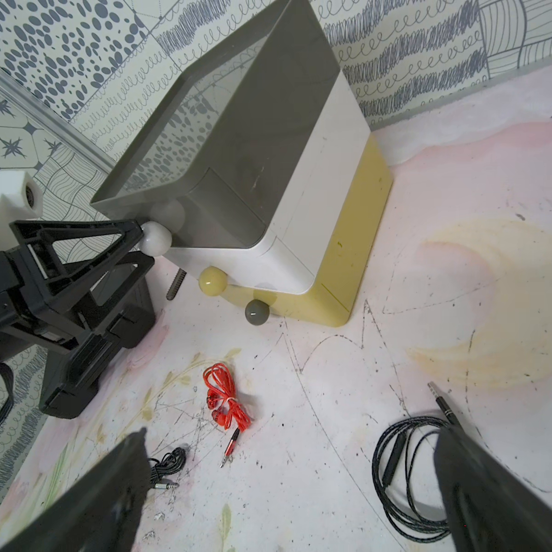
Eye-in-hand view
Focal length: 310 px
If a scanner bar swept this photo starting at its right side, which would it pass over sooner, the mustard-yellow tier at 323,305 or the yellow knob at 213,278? The mustard-yellow tier
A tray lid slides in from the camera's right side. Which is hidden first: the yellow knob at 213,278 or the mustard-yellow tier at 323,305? The mustard-yellow tier
